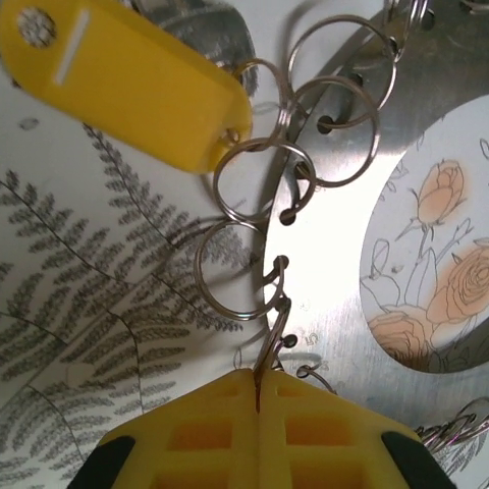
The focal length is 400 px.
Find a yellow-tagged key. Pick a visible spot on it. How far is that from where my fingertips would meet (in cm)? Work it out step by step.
Where the fingertips would meet: at (257, 390), depth ≈ 9.4 cm
Yellow-tagged key: at (89, 56), depth ≈ 7.1 cm
Forward = object depth - fingertip depth = 7.1 - 9.4 = -2.3 cm
Right of the fingertips ≈ -3.1 cm
Down from the fingertips ≈ -6.9 cm
Total distance = √(forward² + right² + down²) = √((-2.3)² + (-3.1)² + (-6.9)²) = 7.9 cm
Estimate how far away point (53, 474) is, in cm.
10.1
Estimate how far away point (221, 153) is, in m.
0.086
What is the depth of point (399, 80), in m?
0.097
